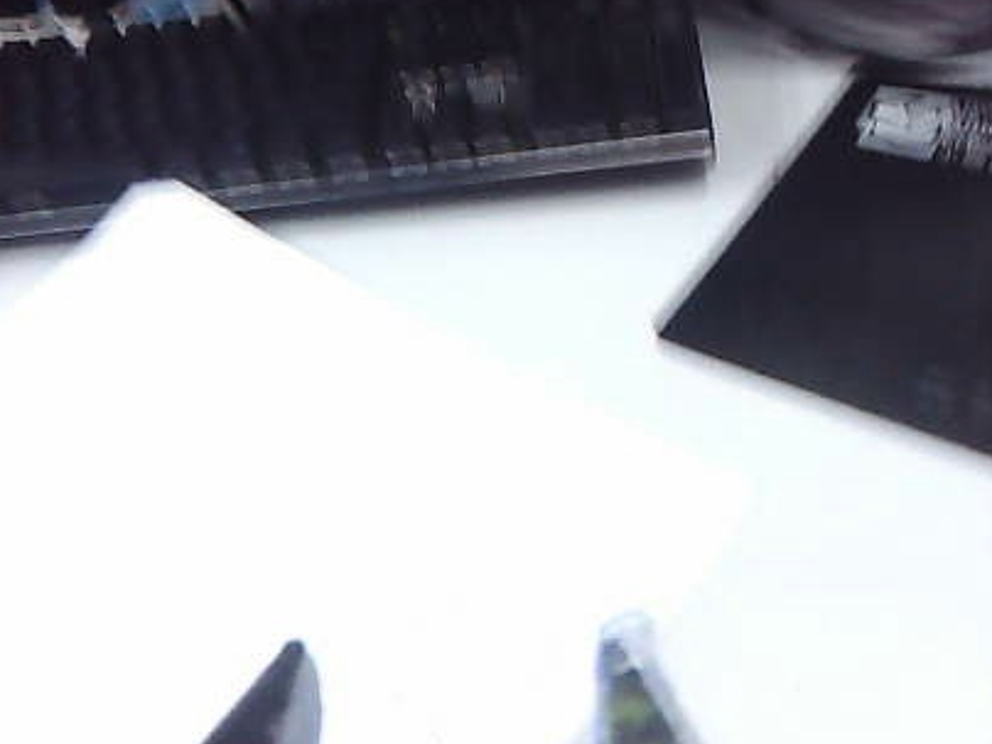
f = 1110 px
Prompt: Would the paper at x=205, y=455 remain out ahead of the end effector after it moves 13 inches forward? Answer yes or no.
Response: no

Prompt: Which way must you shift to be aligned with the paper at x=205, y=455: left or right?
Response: left

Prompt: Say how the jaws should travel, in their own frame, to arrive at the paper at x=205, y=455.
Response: 4.7 inches to the left, 7.6 inches down and 8.9 inches forward

